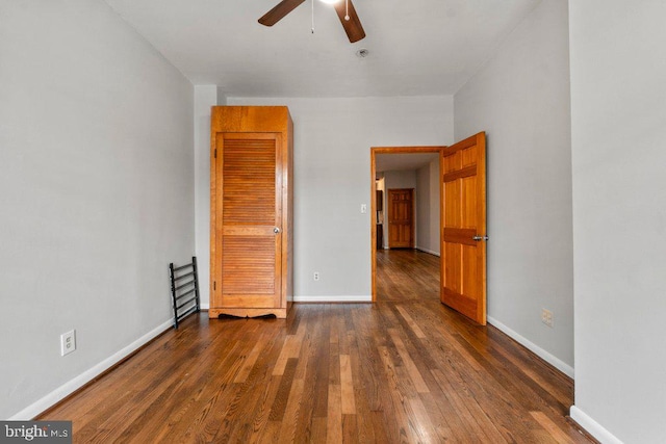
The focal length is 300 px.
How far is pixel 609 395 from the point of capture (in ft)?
4.44

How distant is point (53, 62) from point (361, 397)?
105 inches

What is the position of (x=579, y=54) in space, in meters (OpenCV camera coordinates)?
(1.24, -0.85, 1.51)

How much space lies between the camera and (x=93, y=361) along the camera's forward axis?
6.55 ft

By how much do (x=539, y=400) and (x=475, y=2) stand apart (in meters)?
2.68

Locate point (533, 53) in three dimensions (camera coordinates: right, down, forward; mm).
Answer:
(1561, -1314, 2324)

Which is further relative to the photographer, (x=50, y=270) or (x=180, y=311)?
(x=180, y=311)

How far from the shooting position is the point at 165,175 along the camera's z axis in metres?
2.92

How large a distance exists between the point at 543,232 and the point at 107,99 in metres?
3.35

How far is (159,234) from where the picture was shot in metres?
2.79

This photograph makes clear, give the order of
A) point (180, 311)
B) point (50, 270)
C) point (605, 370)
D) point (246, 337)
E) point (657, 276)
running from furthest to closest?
point (180, 311), point (246, 337), point (50, 270), point (605, 370), point (657, 276)

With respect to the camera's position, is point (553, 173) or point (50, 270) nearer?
point (50, 270)

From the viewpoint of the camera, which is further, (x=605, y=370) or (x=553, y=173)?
(x=553, y=173)

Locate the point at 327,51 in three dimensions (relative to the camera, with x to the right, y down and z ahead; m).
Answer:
(-0.05, -1.59, 2.79)

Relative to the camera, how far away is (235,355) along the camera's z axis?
231 centimetres

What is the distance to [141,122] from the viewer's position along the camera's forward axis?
8.32 feet

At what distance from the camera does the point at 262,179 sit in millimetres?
3186

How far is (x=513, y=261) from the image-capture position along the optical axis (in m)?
2.62

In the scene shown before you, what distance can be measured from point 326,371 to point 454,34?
9.49ft

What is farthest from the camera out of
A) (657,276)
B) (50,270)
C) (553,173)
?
(553,173)

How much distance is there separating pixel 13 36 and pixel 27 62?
0.12 metres

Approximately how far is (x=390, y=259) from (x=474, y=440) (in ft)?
20.1

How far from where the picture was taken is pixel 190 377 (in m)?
1.98
